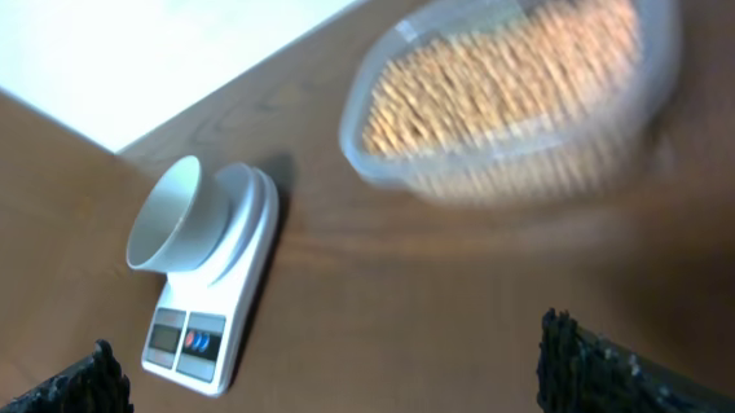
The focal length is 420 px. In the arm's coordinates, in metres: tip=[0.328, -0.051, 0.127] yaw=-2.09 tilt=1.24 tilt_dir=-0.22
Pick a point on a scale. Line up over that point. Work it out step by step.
Scale: at (198, 321)
Spot straight below the gripper: below the picture
Gap right in the picture ≈ -0.252 m
Gap up in the picture ≈ 0.141 m
Picture right, in the arm's axes = (cos(yaw), sin(yaw)) = (cos(-2.09), sin(-2.09)) = (-0.496, -0.868)
Picture up, in the arm's axes = (-sin(yaw), cos(yaw)) = (0.868, -0.496)
Move = gap right × picture right + gap up × picture up = -0.252 × (-0.496, -0.868) + 0.141 × (0.868, -0.496) = (0.247, 0.149) m
New position = tip + move = (0.328, -0.051) + (0.247, 0.149) = (0.575, 0.098) m
Distance to move = √(0.247² + 0.149²) = 0.288 m
Lined up before moving (within 0.02 m)? 0.288 ≥ 0.02, so no
